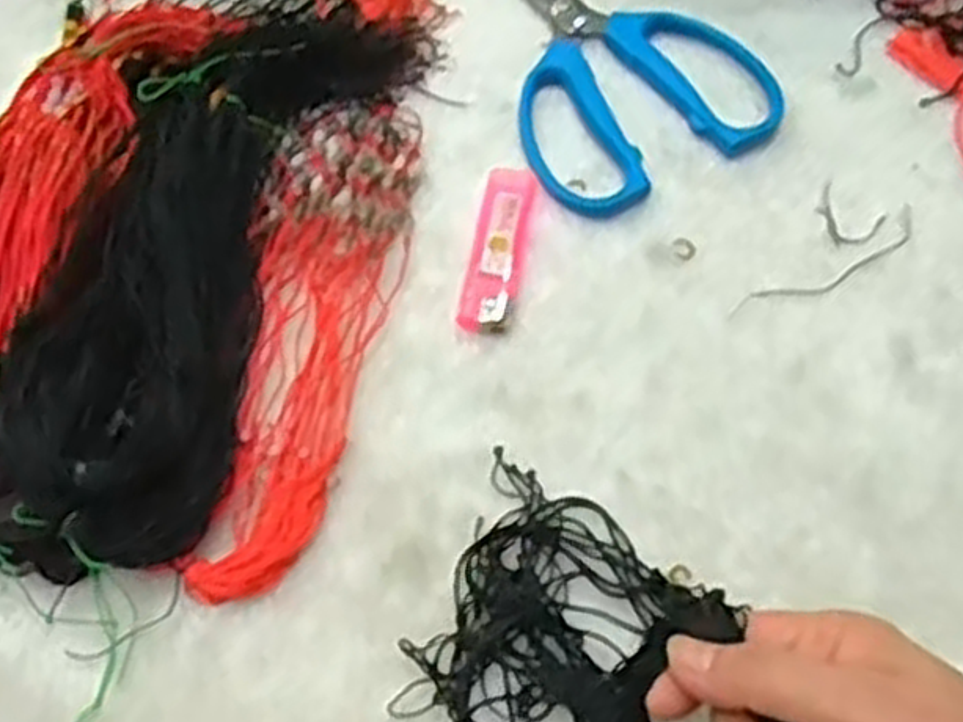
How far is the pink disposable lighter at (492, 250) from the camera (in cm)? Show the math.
Endpoints: (518, 169), (479, 334)
Physical size ≈ 7.4 cm
Size in the image = √((518 - 479)² + (334 - 169)²) = 170 px
Focal length ≈ 1180 px
Depth = focal length · physical size / size in the image = 1180 · 7.4 / 170 = 51.4 cm
